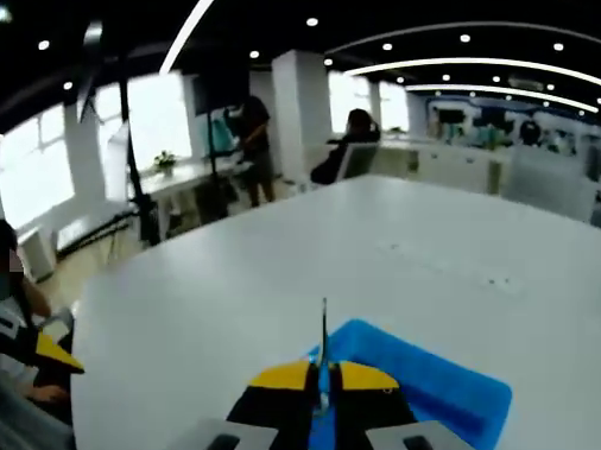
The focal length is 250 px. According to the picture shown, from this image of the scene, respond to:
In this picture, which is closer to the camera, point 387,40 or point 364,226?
point 364,226

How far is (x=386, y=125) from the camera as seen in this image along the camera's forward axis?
528.9 cm

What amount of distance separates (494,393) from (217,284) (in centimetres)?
42.0

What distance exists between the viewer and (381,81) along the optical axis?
16.426 feet

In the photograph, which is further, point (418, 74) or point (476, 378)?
point (418, 74)

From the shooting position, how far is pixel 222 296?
382mm

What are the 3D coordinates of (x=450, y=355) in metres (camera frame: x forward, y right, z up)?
(0.214, 0.164, -0.144)

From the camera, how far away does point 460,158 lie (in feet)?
6.70

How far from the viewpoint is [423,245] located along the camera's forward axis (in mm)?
457

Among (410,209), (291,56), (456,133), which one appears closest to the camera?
(410,209)

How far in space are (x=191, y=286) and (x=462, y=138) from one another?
5.47 metres

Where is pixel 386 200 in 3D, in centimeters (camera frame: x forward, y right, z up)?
(74.3, 26.4, 7.9)

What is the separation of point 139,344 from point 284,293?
0.24 m

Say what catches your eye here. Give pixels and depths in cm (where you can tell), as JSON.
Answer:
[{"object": "tweezers", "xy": [324, 354]}, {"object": "container", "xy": [425, 392], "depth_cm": 17.2}]

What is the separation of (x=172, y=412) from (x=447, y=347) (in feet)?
1.02

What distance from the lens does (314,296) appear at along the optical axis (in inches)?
14.13

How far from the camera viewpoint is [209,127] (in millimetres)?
1613

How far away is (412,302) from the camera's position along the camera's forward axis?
1.024 feet
